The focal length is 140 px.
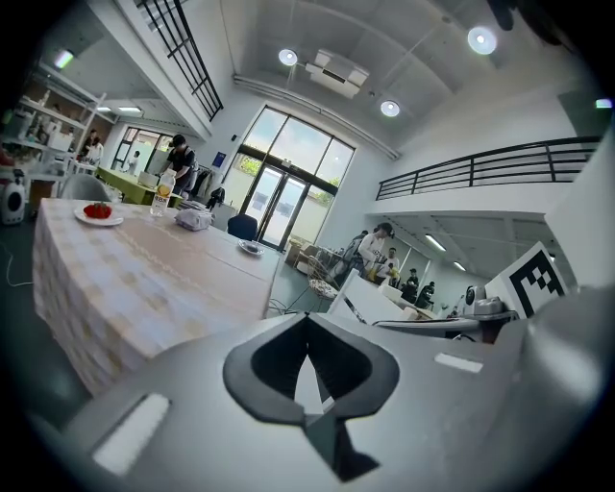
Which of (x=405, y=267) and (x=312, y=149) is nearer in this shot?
(x=312, y=149)

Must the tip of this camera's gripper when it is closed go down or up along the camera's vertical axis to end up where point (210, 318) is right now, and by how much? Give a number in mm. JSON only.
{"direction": "down", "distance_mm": 62}

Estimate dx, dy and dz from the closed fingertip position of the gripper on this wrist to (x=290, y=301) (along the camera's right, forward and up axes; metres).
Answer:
(-0.245, 1.826, -0.743)

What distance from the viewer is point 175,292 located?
0.19 m

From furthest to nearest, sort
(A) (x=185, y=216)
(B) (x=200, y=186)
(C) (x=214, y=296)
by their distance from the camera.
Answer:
(B) (x=200, y=186) > (A) (x=185, y=216) > (C) (x=214, y=296)

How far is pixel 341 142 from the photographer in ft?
14.19

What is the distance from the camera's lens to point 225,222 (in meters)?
3.68

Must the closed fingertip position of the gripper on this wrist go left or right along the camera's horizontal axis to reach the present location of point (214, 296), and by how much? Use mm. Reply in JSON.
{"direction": "left", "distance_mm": 184}

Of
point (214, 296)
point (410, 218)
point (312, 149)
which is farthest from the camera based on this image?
point (312, 149)

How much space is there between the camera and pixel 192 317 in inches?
6.55

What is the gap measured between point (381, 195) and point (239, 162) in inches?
182.25

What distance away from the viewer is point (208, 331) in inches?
6.36

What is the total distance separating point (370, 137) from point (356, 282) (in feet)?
17.43

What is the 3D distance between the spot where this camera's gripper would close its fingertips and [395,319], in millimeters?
342

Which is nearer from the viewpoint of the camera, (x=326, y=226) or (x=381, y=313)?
(x=381, y=313)

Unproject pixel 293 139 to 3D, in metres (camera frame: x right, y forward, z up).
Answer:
(-0.451, 4.050, 3.345)

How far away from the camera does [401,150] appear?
4.00 metres

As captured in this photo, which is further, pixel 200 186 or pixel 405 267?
pixel 405 267

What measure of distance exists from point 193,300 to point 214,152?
4.84 m

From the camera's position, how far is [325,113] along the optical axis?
142.81 inches

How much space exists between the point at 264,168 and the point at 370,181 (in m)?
3.50

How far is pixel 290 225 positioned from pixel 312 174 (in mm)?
1793

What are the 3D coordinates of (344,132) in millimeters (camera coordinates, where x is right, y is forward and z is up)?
(1235, 4089, 3770)

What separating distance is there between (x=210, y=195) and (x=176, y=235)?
3.83 m

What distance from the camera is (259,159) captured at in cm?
396.1

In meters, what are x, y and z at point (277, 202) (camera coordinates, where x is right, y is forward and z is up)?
(-0.959, 4.423, 1.324)

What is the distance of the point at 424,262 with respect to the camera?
203.88 inches
